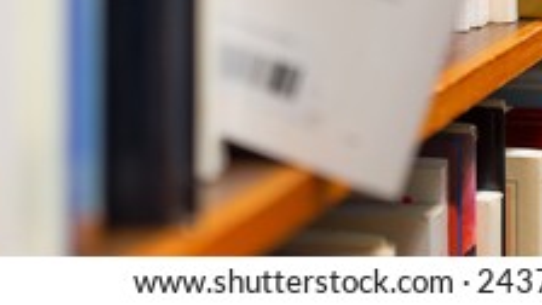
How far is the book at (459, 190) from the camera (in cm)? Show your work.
Opposite edges: (451, 125), (450, 255)
Actual size ≈ 5.6 cm
Size in pixels = √((451 - 450)² + (255 - 125)²) = 130 px
Focal length ≈ 4020 px
Depth = focal length × actual size / size in pixels = 4020 × 5.6 / 130 = 173.2 cm
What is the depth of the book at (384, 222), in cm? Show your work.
Opposite edges: (315, 225), (447, 231)
Actual size ≈ 5.4 cm
Size in pixels = √((447 - 315)² + (231 - 225)²) = 132 px
Depth = focal length × actual size / size in pixels = 4020 × 5.4 / 132 = 164.5 cm
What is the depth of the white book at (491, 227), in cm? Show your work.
Opposite edges: (489, 190), (489, 256)
Actual size ≈ 2.9 cm
Size in pixels = 256 - 190 = 66 px
Depth = focal length × actual size / size in pixels = 4020 × 2.9 / 66 = 176.6 cm
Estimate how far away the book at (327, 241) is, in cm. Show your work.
Opposite edges: (278, 248), (395, 248)
Actual size ≈ 4.6 cm
Size in pixels = 395 - 278 = 117 px
Depth = focal length × actual size / size in pixels = 4020 × 4.6 / 117 = 158.1 cm
